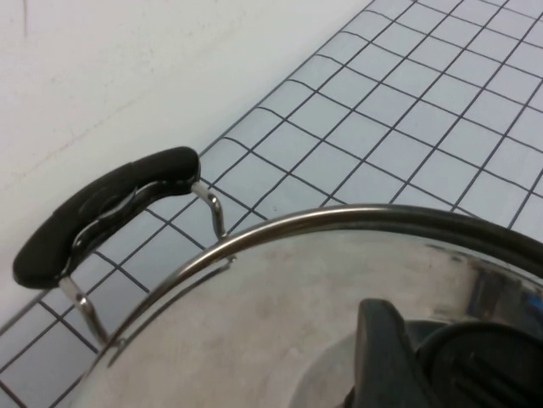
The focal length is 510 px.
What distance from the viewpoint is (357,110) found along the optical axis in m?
0.52

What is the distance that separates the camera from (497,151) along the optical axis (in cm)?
47.4

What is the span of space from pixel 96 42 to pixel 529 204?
1.169ft

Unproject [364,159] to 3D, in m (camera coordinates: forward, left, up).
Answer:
(0.481, -0.090, 0.048)

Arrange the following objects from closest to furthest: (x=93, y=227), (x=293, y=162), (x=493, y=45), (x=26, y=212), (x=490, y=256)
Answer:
(x=93, y=227), (x=490, y=256), (x=26, y=212), (x=293, y=162), (x=493, y=45)

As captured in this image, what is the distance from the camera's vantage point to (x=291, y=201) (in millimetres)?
451

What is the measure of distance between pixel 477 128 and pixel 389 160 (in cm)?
9.5

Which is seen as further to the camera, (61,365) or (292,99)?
(292,99)

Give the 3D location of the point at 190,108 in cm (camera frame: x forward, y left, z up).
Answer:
(41.2, 6.2, 8.2)

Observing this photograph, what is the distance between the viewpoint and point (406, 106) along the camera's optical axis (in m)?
0.52

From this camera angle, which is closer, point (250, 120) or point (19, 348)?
point (19, 348)

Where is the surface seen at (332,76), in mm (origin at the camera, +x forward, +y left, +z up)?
(552, -69, 145)

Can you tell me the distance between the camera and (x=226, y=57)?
1.366ft

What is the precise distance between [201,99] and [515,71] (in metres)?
0.35

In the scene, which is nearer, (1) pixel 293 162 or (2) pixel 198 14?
(2) pixel 198 14

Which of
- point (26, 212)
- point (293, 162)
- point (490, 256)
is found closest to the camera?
point (490, 256)

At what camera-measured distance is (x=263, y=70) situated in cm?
47.1

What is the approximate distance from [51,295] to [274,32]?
0.28m

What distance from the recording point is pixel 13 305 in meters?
0.37

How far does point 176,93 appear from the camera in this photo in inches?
15.28

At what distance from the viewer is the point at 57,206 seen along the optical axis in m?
0.35

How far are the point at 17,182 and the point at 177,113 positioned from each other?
132 millimetres

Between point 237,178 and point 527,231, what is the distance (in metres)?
0.25
